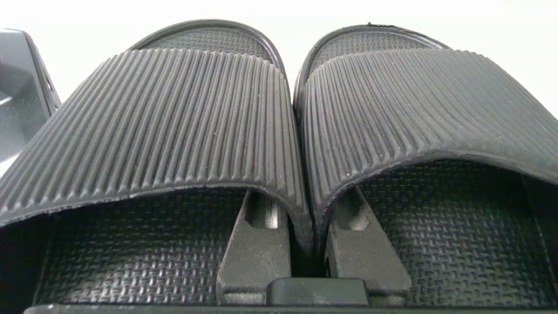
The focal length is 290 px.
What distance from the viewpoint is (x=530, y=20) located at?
0.304 meters

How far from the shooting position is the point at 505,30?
0.992 feet

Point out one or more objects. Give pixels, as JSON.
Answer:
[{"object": "ribbed straps", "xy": [192, 113]}]

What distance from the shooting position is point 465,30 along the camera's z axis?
31.0cm

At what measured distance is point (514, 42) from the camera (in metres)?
0.294
